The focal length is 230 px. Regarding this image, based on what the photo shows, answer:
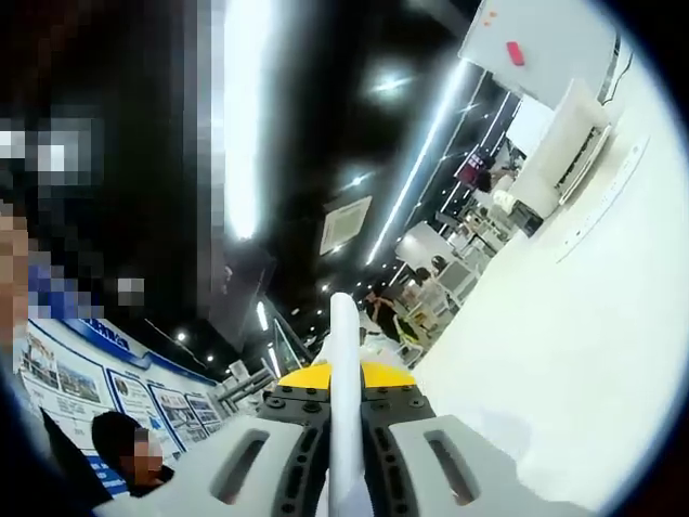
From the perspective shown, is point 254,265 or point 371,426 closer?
point 371,426

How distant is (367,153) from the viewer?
290.0 centimetres

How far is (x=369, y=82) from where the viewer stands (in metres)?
2.083

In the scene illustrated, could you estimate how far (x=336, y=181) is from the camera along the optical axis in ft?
9.616

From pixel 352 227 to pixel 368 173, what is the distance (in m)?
0.928

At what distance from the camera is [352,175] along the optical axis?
3021 millimetres

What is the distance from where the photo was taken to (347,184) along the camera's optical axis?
309.3 centimetres

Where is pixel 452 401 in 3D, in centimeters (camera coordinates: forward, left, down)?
(24.0, -14.6, 19.4)

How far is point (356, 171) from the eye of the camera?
3.028 m

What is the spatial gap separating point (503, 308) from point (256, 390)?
191.96 inches

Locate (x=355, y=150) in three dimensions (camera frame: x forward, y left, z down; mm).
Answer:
(2739, -147, -1412)

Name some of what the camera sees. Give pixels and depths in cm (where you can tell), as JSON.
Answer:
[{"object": "tabletop", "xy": [562, 344]}, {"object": "white strip", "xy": [343, 367], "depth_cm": 8.6}]

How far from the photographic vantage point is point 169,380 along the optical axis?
213.0cm

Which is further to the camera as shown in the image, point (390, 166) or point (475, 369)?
point (390, 166)

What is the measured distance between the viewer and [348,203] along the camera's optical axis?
321.6cm

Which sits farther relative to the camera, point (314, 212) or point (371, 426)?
point (314, 212)

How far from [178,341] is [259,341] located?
165.6cm

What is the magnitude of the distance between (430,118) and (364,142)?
56.10 inches
